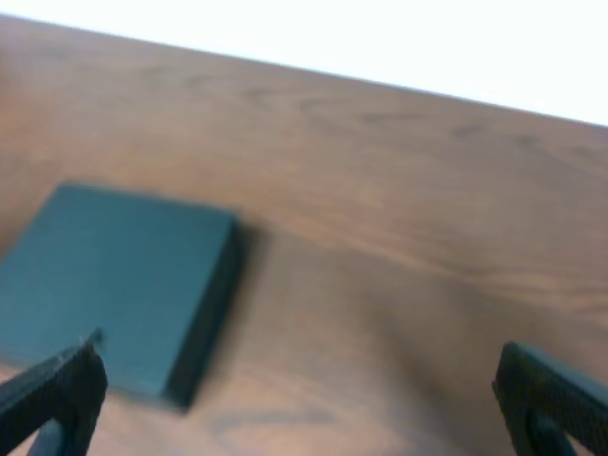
So how far away from us is pixel (234, 86) in this picture? -> The distance from the camera to pixel (234, 86) is 68.1 cm.
Measure pixel (540, 360) to pixel (251, 228), straight line. -> The straight-line distance between pixel (540, 360) and pixel (251, 228) is 43.8 cm.
What's the camera's distance to pixel (247, 172)? -> The distance between the camera and pixel (247, 172) comes out to 56.1 cm.
Taking depth into account, what's the distance between pixel (503, 324) and pixel (234, 86)? -> As the crow flies, pixel (503, 324) to pixel (234, 86) is 52.9 cm.
Relative to the camera, is pixel (549, 142) nearer than pixel (184, 379)? -> no
Tell me the distance from the camera to pixel (503, 324). -> Pixel (503, 324) appears at a camera distance of 42.5 cm.
Depth order question: does pixel (540, 360) come after pixel (251, 228) going away from the camera? -> no
